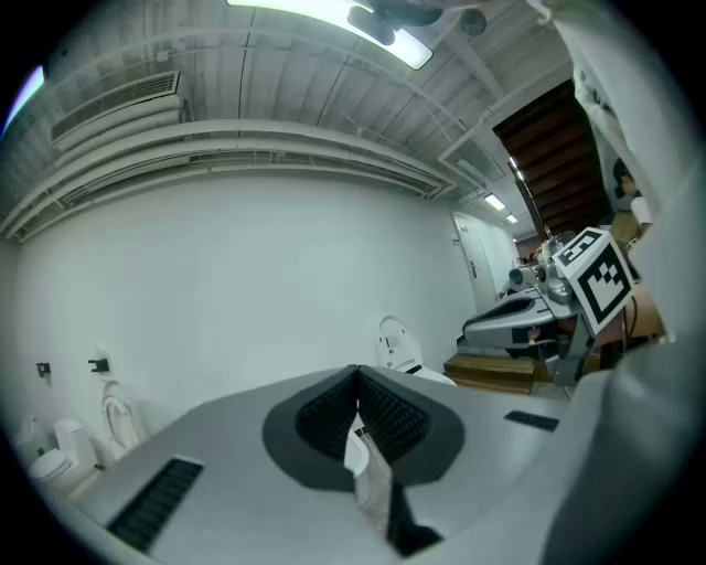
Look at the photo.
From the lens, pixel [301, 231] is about 54.6 inches away.
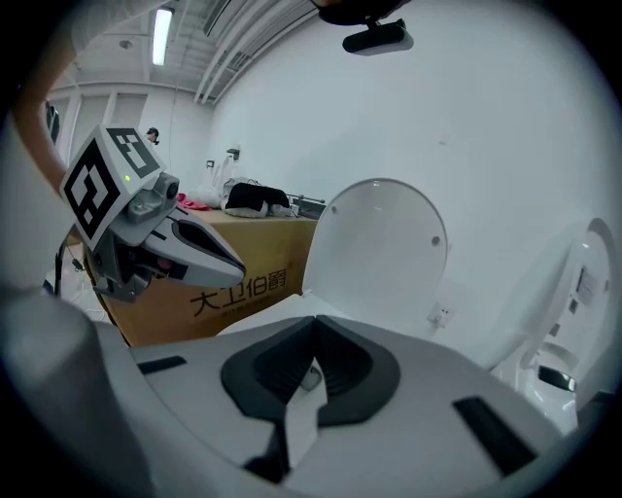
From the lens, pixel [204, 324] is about 14.7 inches away.
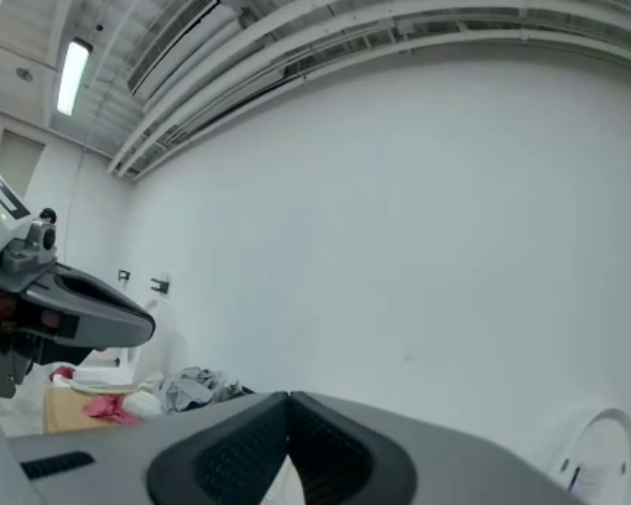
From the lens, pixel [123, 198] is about 113.2 inches away.
